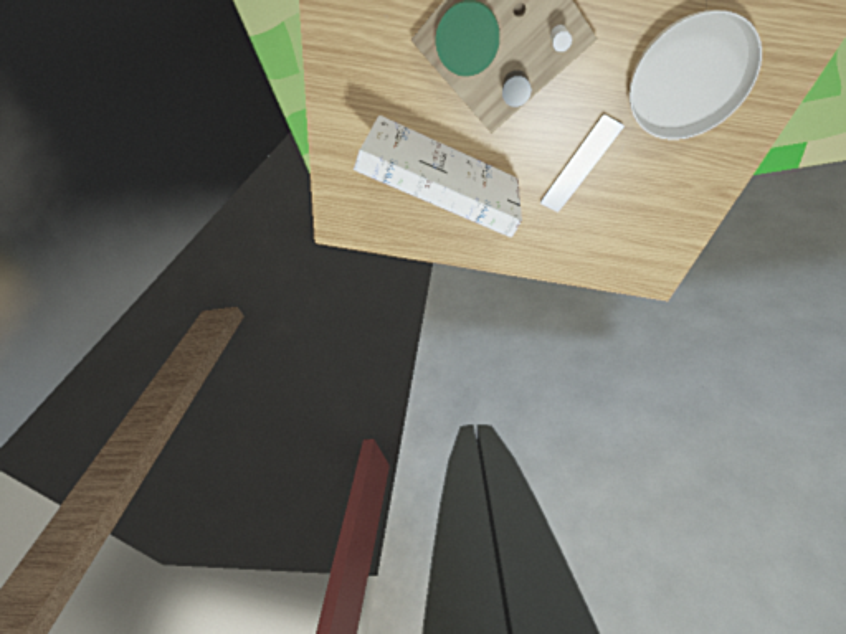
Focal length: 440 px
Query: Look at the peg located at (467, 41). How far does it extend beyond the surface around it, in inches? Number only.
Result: 0.4
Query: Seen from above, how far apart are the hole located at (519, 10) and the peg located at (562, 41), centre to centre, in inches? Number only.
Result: 1.5
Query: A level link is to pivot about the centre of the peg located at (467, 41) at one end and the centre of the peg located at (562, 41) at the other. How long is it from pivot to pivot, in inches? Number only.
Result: 2.9
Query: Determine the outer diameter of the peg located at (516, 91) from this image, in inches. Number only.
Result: 0.9
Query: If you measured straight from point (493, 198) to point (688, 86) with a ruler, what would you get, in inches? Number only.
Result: 7.4
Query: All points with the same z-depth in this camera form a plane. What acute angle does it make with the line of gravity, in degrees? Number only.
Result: 46
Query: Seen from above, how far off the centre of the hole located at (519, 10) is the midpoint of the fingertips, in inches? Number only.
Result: 1.4
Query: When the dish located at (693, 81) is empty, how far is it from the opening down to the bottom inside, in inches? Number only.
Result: 0.6
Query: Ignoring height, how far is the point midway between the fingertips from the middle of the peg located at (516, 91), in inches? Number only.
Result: 1.3
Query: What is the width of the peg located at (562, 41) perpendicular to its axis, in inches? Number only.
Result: 0.5
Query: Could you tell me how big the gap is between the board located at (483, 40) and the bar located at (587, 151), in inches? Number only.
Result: 2.3
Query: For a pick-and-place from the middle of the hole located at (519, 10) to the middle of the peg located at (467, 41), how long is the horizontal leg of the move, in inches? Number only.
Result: 1.7
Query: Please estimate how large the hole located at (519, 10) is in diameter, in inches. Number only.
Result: 0.4
